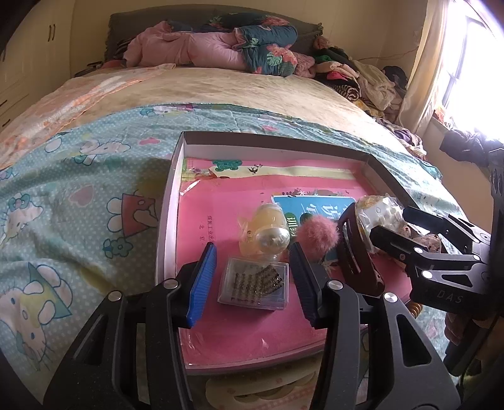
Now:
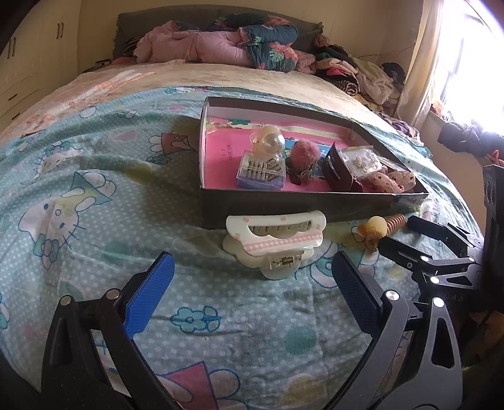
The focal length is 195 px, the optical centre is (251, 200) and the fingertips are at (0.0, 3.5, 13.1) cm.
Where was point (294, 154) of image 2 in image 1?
[303, 244]
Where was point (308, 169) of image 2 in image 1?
[319, 261]
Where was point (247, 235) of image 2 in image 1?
[233, 405]
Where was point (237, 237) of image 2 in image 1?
[222, 408]
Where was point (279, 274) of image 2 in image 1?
out of view
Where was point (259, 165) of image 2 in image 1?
[250, 279]
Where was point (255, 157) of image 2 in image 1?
[245, 264]
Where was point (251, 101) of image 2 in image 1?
[242, 134]
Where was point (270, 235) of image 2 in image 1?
[261, 399]
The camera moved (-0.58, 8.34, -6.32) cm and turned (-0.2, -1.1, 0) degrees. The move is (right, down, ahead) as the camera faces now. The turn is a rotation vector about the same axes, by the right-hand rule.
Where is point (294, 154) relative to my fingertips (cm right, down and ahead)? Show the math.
Same point in image 1: (303, 244)
Lens distortion: small
With the camera's turn undone = (303, 244) rotated by (0.2, 1.1, 0) degrees = (307, 244)
Disparity in y = 244 − 154 = 90 px
Pixels from centre = 244 − 200 = 44 px
Depth = (focal length × move down − pixels from centre × move ahead) ÷ disparity = (195 × 8.34 − 44 × (-6.32)) ÷ 90 = (1626.3 − (-278.08)) ÷ 90 = 1904.38 ÷ 90 = 21.2 cm
Right of the camera ≈ 4.9 cm
Down from the camera ≈ -5.3 cm
From the fingertips = (right, down, depth) − fingertips = (4.9, -5.3, 21.2) − (0.0, 3.5, 13.1) = (4.9, -8.8, 8.1) cm
Between the fingers? no
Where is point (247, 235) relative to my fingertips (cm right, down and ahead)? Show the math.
Same point in image 1: (233, 405)
Lens distortion: too large to triangulate
Depth ≈ 12.0 cm
Right of the camera = (x − centre x) × depth ÷ focal length = (247 − 251) × 12.0 ÷ 195 = -0.2 cm
Down from the camera = (y − centre y) × depth ÷ focal length = (235 − 200) × 12.0 ÷ 195 = 2.2 cm
From the fingertips = (right, down, depth) − fingertips = (-0.2, 2.2, 12.0) − (0.0, 3.5, 13.1) = (-0.2, -1.3, -1.1) cm
Between the fingers? maybe
